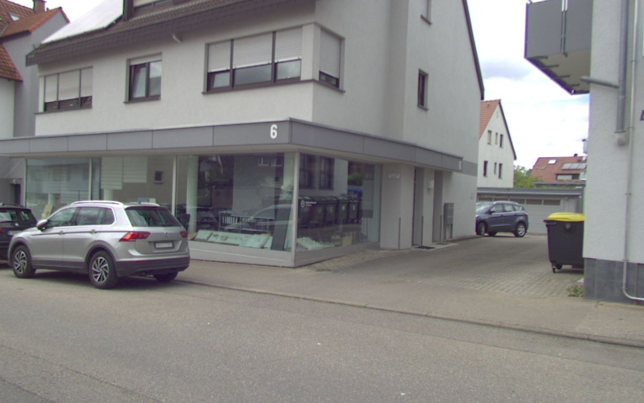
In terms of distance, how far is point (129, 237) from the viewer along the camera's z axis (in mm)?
8903

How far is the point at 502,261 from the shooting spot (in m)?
15.0

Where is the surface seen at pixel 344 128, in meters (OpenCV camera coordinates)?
(0.57, -1.86, 13.60)

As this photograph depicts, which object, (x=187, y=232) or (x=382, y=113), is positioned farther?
(x=382, y=113)

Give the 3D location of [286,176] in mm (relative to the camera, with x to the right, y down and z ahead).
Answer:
(-909, -603, 13033)

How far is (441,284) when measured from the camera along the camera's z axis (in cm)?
1037

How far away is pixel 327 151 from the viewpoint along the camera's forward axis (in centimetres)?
1324

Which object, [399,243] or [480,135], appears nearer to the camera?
[399,243]

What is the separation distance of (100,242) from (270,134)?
4.40m

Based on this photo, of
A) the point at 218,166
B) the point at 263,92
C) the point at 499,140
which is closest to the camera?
the point at 263,92

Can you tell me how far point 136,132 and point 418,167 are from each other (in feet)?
30.2

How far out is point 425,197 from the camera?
18057mm

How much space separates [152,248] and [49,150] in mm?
9214

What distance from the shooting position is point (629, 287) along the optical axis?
855 centimetres

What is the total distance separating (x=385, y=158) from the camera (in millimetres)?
14884

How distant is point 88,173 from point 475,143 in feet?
52.4

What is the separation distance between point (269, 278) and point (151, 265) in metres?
2.64

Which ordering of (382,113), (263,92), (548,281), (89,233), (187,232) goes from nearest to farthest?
(89,233) < (187,232) < (548,281) < (263,92) < (382,113)

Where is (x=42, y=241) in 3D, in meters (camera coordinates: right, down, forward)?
(-5.68, 0.79, 9.88)

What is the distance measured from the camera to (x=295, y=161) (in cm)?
1309

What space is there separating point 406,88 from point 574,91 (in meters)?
4.43

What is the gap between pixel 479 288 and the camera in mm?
9877

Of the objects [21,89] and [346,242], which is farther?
[21,89]
